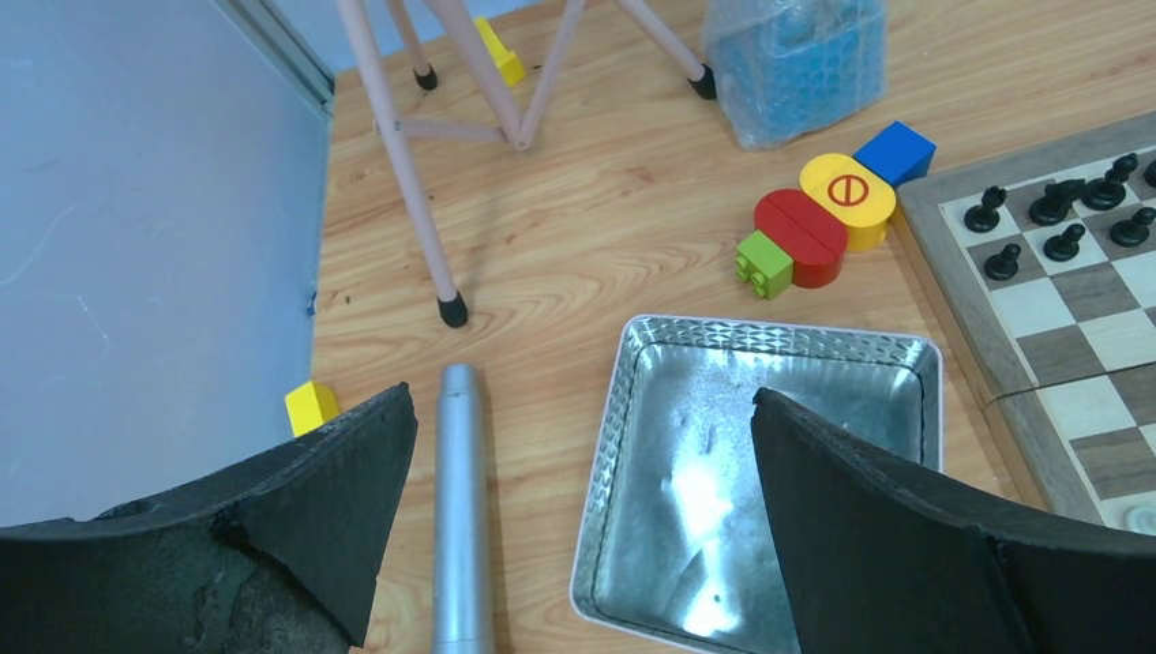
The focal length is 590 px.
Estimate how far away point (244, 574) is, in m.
0.07
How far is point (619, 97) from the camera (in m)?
0.49
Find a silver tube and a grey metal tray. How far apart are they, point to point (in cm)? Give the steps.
Silver tube: at (461, 504), depth ≈ 35.5 cm
Grey metal tray: at (709, 463), depth ≈ 35.4 cm
Offset across the image ≈ 15.1 cm
Depth offset = 35.5 - 35.4 = 0.1 cm
Distance = √(offset across the image² + depth offset²) = √(15.1² + 0.1²) = 15.1 cm
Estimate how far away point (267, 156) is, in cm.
53.1
